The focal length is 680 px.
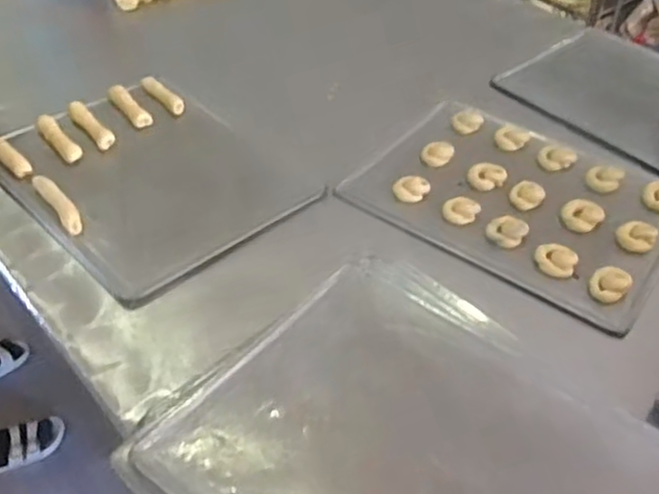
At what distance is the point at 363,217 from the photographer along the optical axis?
0.967 m

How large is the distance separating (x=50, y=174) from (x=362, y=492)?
0.692 meters

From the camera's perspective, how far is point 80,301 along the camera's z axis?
0.876 metres

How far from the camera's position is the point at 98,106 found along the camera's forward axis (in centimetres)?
117.3

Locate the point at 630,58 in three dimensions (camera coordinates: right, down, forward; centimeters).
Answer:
(58.0, -36.4, 125.5)

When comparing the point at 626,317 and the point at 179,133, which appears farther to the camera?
the point at 179,133

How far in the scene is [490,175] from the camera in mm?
1026

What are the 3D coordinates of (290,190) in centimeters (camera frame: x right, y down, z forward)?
(-5.8, -8.5, 102.0)

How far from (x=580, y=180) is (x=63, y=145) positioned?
808 millimetres

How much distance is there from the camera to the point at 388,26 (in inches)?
59.92

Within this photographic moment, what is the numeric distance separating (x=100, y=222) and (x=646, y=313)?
0.740 meters

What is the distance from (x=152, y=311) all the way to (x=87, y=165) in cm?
31.4

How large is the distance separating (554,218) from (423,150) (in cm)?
23.4

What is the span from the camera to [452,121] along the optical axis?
1133 millimetres

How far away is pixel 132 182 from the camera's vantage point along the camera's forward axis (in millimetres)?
1043

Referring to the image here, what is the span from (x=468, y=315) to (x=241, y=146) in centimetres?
50.9

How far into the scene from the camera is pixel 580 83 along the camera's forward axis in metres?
1.254

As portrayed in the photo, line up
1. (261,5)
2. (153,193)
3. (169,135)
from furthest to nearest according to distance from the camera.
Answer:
(261,5)
(169,135)
(153,193)

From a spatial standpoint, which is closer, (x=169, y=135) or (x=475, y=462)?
(x=475, y=462)

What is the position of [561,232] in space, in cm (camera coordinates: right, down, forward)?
(33.9, -2.1, 96.6)

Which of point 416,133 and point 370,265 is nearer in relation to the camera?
point 370,265

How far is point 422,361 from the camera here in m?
0.698

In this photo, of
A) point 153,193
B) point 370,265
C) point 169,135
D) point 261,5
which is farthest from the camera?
point 261,5
